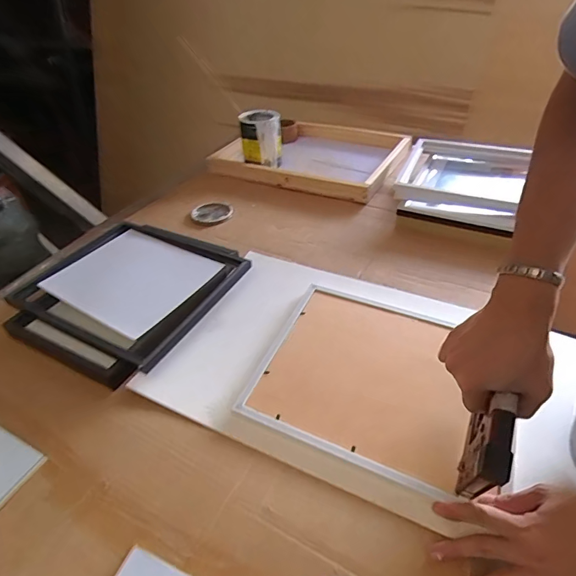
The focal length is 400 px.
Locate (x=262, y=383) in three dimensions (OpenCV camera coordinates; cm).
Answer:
(-3.4, 13.0, 53.9)

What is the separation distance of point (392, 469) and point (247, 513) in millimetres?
169

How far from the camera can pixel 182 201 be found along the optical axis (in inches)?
38.35

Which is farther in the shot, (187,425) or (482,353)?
(187,425)

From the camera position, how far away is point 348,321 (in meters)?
0.628

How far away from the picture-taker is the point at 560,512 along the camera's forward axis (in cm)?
36.4

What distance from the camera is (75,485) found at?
1.510 ft

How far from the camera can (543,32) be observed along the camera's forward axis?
1.568 metres

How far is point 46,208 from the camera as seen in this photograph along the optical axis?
4.865ft

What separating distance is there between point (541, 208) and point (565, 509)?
277 millimetres

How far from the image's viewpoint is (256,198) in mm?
972

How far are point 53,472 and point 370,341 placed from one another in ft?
1.455

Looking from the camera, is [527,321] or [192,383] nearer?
[527,321]

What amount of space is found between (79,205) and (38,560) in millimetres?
1220

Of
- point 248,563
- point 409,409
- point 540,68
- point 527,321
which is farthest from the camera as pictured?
point 540,68

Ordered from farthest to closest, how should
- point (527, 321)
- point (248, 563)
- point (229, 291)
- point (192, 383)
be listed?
point (229, 291)
point (192, 383)
point (248, 563)
point (527, 321)

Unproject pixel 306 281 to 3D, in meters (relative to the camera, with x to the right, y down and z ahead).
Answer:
(0.033, -0.012, 0.712)

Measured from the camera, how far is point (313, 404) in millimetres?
516

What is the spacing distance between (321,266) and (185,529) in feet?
1.557

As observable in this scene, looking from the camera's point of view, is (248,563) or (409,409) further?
(409,409)

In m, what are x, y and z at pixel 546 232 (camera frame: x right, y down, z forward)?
(0.233, -0.050, 0.360)

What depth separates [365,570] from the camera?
38.1cm

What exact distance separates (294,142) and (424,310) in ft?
2.641
